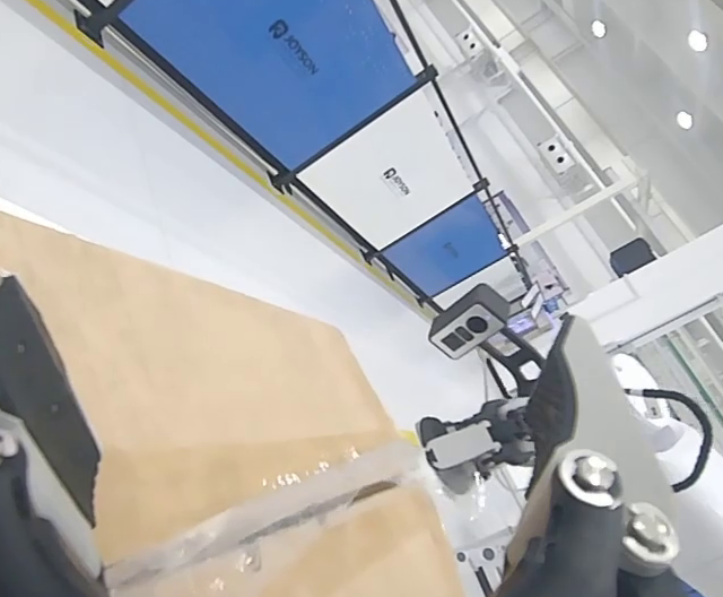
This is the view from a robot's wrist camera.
Seen from the camera, the spot at (x=22, y=25) lies at a depth of 1.7 metres.
The distance between the lens and the spot at (x=336, y=227) is 4.0 metres.
The range offset of the spot at (x=572, y=55) beyond the spot at (x=33, y=43) is 5.0 metres.
